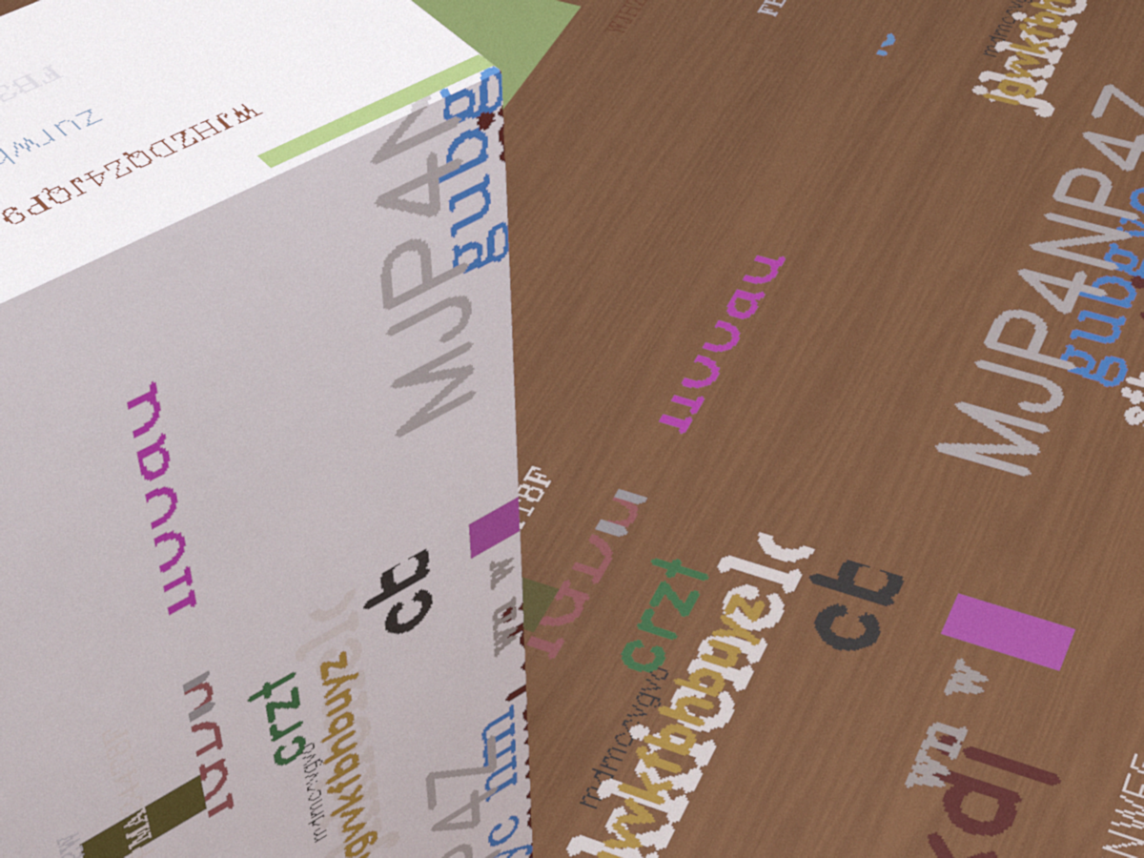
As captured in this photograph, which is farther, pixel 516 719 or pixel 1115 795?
pixel 1115 795

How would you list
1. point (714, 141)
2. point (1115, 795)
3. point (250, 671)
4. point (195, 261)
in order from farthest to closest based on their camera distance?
point (714, 141) > point (1115, 795) > point (250, 671) > point (195, 261)

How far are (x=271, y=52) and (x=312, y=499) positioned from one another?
6.8 centimetres

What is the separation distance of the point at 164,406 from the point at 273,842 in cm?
10.6

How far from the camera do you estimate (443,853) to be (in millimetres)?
444

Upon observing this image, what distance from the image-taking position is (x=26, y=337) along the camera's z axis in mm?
307

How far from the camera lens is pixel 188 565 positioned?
1.155ft

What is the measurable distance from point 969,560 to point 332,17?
356mm

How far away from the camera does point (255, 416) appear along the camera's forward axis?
0.343 metres

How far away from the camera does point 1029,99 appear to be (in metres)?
0.803

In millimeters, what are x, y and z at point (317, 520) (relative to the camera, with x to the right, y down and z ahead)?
(-39, 14, 365)

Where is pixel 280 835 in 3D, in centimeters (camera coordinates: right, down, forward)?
(-5.0, 6.9, 40.7)

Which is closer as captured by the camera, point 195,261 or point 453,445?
point 195,261

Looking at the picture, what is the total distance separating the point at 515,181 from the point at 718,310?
89mm

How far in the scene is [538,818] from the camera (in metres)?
0.595

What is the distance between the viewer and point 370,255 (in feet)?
1.112

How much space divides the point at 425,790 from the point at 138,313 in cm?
14.1

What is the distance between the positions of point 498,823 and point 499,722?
0.096 feet

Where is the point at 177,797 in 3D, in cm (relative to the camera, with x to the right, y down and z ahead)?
(-6.3, 5.9, 38.3)

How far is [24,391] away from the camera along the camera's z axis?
1.023 ft

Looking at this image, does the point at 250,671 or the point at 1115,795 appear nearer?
the point at 250,671

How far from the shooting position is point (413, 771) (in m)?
0.422

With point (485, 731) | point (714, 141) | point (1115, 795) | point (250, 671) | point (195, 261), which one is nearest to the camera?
point (195, 261)
